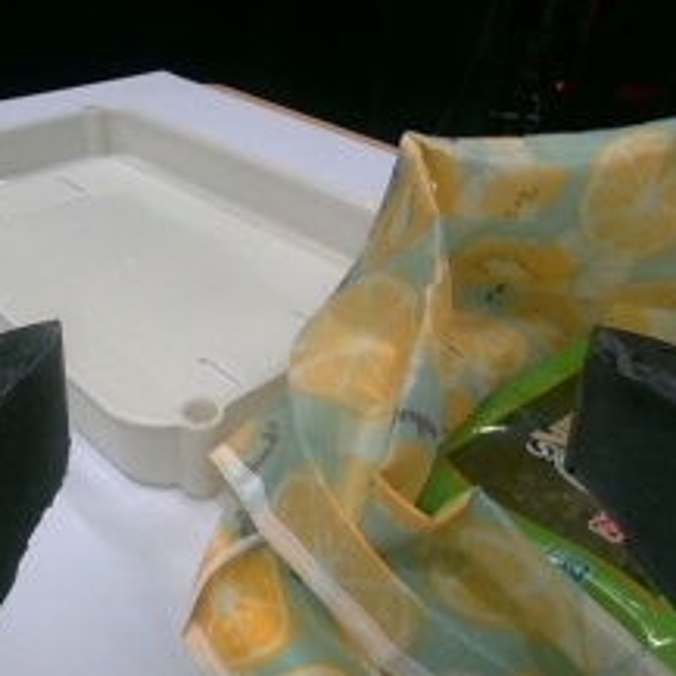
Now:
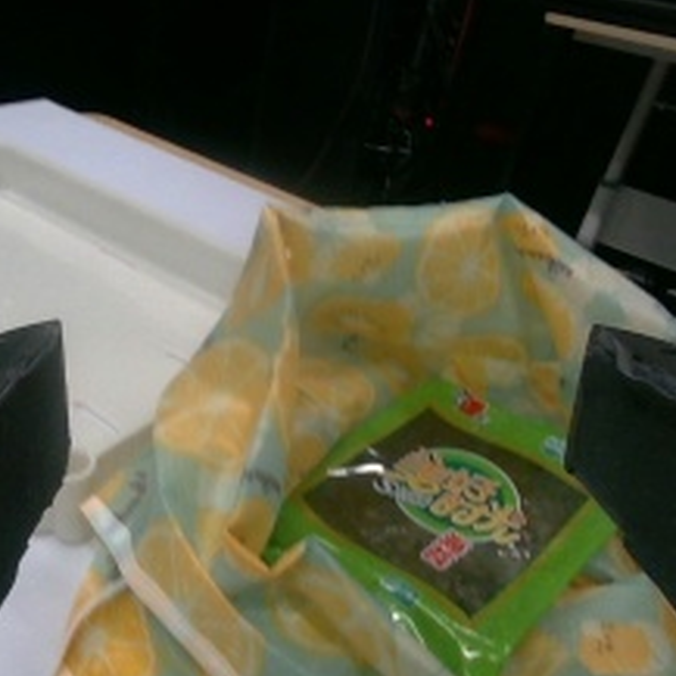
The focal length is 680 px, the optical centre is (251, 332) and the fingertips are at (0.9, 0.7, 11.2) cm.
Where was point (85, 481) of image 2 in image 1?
[212, 430]
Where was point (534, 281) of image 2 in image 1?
out of view
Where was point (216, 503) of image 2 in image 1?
[359, 451]
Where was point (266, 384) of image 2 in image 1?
[415, 320]
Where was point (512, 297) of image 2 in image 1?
out of view
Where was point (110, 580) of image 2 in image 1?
[239, 536]
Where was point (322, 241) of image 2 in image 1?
[470, 172]
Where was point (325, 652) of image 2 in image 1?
[489, 622]
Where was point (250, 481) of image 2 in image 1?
[404, 421]
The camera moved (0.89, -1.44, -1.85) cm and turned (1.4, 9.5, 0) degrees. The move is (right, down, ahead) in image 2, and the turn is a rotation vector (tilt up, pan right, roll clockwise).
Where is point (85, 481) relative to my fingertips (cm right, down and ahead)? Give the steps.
In image 1: (212, 430)
Lens distortion: small
Corrected for the turn = (212, 430) rotated by (-1.4, -9.5, 0) degrees = (96, 450)
Shift in y = 450 - 481 = -31 px
Pixels from centre = 450 - 332 = 118 px
Depth = (focal length * move down - pixels from centre * move ahead) / shift = (680 * (-1.44) - 118 * (-1.85)) / (-31) = (-979.2 - (-218.3)) / (-31) = -760.9 / (-31) = 24.5 cm
Right of the camera = (x - centre x) * depth / focal length = (85 - 251) * 24.5 / 680 = -6.0 cm
Down from the camera = (y - centre y) * depth / focal length = (481 - 332) * 24.5 / 680 = 5.4 cm
Offset = (right, down, depth) - fingertips = (-6.0, 5.4, 24.5) - (0.9, 0.7, 11.2) = (-6.9, 4.7, 13.3) cm
Would the fingertips close on that exact spot? no
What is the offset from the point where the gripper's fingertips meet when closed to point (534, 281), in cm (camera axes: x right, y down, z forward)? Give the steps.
In image 1: out of view, so can't triangulate
Depth ~ 28.5 cm
Right of the camera = (x - centre x) * depth / focal length = (534 - 251) * 28.5 / 680 = 11.9 cm
Down from the camera = (y - centre y) * depth / focal length = (281 - 332) * 28.5 / 680 = -2.1 cm
Offset = (right, down, depth) - fingertips = (11.9, -2.1, 28.5) - (0.9, 0.7, 11.2) = (11.0, -2.8, 17.3) cm
Would the fingertips close on that exact spot? no
